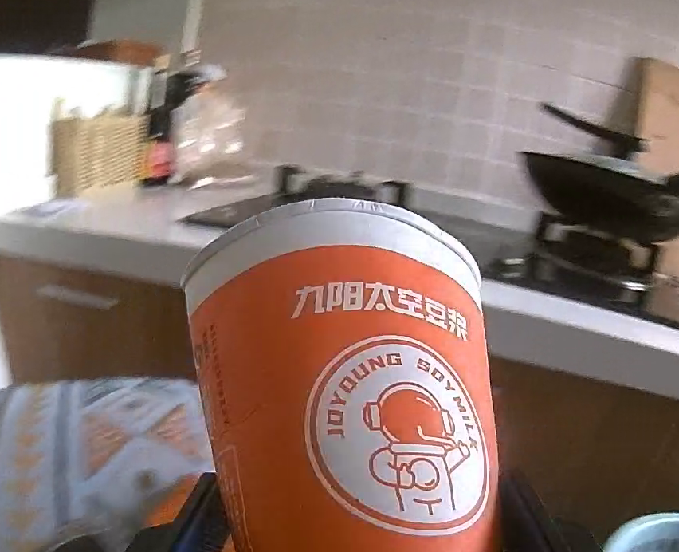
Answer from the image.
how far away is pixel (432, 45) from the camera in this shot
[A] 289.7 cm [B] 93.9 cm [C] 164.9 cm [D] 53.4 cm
B
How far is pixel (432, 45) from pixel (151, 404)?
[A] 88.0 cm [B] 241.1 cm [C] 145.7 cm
A
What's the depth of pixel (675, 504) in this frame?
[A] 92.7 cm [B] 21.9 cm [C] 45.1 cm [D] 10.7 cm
C
